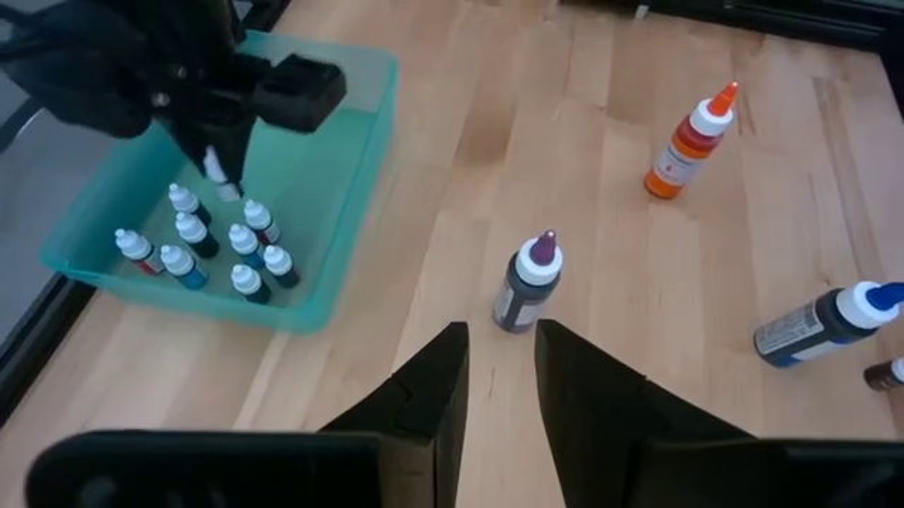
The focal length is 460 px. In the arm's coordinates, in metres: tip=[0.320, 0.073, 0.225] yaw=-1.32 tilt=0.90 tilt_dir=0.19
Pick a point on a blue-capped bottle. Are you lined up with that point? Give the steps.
Blue-capped bottle: pixel (849, 312)
Where the gripper would land if it went straight down: (448, 464)
Gap right in the image ≈ 0.252 m
Gap up in the image ≈ 0.081 m
Image right, in the arm's axes = (cos(yaw), sin(yaw)) = (cos(-1.32), sin(-1.32)) = (0.248, -0.969)
Image up, in the arm's axes = (-sin(yaw), cos(yaw)) = (0.969, 0.248)
Move = gap right × image right + gap up × image up = 0.252 × (0.248, -0.969) + 0.081 × (0.969, 0.248) = (0.141, -0.224) m
Goal = tip + move = (0.320, 0.073) + (0.141, -0.224) = (0.461, -0.151) m
Length of the move = √(0.141² + (-0.224)²) = 0.265 m
Lined up (within 0.02 m)? 0.265 ≥ 0.02, so no
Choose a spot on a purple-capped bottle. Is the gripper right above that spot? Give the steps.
Purple-capped bottle: pixel (534, 263)
Where the gripper would land if it went straight down: (448, 464)
Gap right in the image ≈ 0.047 m
Gap up in the image ≈ 0.103 m
Image right, in the arm's axes = (cos(yaw), sin(yaw)) = (cos(-1.32), sin(-1.32)) = (0.248, -0.969)
Image up, in the arm's axes = (-sin(yaw), cos(yaw)) = (0.969, 0.248)
Move = gap right × image right + gap up × image up = 0.047 × (0.248, -0.969) + 0.103 × (0.969, 0.248) = (0.111, -0.020) m
Goal = tip + move = (0.320, 0.073) + (0.111, -0.020) = (0.431, 0.053) m
Length of the move = √(0.111² + (-0.020)²) = 0.113 m
Lined up (within 0.02 m)? 0.113 ≥ 0.02, so no
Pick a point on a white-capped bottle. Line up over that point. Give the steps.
White-capped bottle: pixel (133, 244)
Where the gripper would land if it went straight down: (448, 464)
Gap right in the image ≈ -0.233 m
Gap up in the image ≈ 0.138 m
Image right, in the arm's axes = (cos(yaw), sin(yaw)) = (cos(-1.32), sin(-1.32)) = (0.248, -0.969)
Image up, in the arm's axes = (-sin(yaw), cos(yaw)) = (0.969, 0.248)
Move = gap right × image right + gap up × image up = -0.233 × (0.248, -0.969) + 0.138 × (0.969, 0.248) = (0.076, 0.260) m
Goal = tip + move = (0.320, 0.073) + (0.076, 0.260) = (0.396, 0.333) m
Length of the move = √(0.076² + 0.260²) = 0.271 m
Lined up already (within 0.02 m)? 0.271 ≥ 0.02, so no
